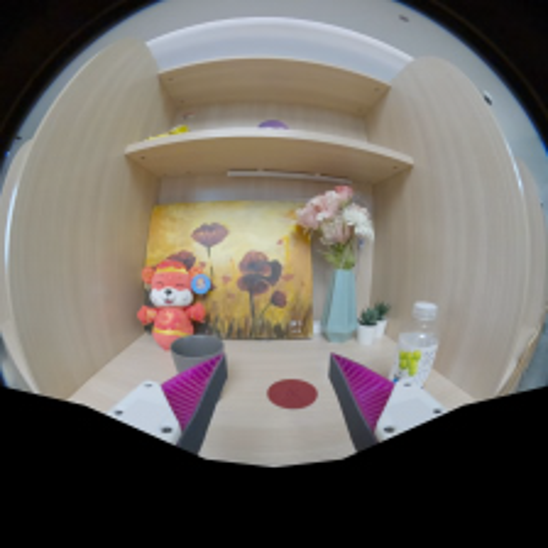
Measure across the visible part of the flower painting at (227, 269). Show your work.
Real span ≈ 38.9 cm
Edges: (227, 201), (227, 336)
Span in pixels = 336 - 201 = 135 px
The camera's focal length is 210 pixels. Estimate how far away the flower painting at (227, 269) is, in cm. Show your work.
Distance from the camera = focal length · real span / span in pixels = 210 · 38.9 / 135 = 60.5 cm
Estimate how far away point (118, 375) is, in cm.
31.0
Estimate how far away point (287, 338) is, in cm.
57.7
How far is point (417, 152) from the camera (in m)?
0.388
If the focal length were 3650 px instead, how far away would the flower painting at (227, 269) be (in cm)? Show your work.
Distance from the camera = focal length · real span / span in pixels = 3650 · 38.9 / 135 = 1051.7 cm
